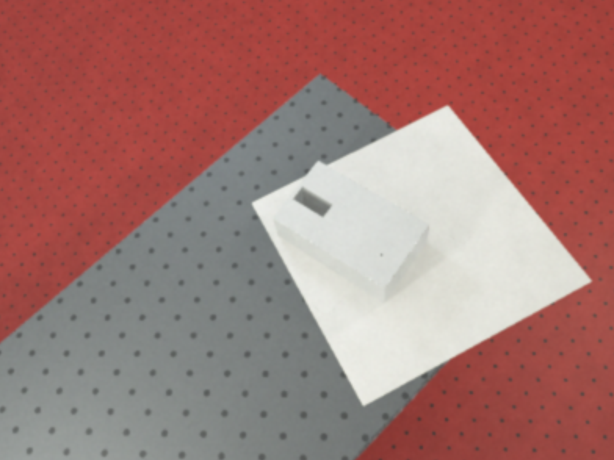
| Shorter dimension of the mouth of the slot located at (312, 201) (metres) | 0.029 m |
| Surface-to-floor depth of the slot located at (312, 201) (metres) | 0.044 m |
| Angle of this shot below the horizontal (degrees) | 64 degrees |
